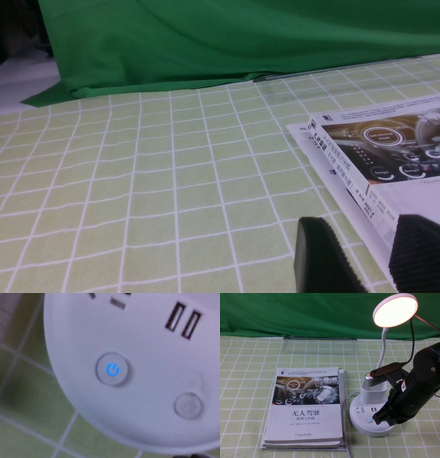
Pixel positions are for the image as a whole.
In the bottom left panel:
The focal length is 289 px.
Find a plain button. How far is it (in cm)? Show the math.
Position in the image: (188, 405)
Endpoints: (174, 405), (203, 405)
Size in the image = 203 - 174 = 29 px
Real size ≈ 1.5 cm
Depth = focal length * real size / size in the image = 289 * 1.5 / 29 = 14.9 cm
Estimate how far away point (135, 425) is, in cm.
15.4
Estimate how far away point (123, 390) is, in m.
0.15
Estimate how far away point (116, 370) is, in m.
0.14
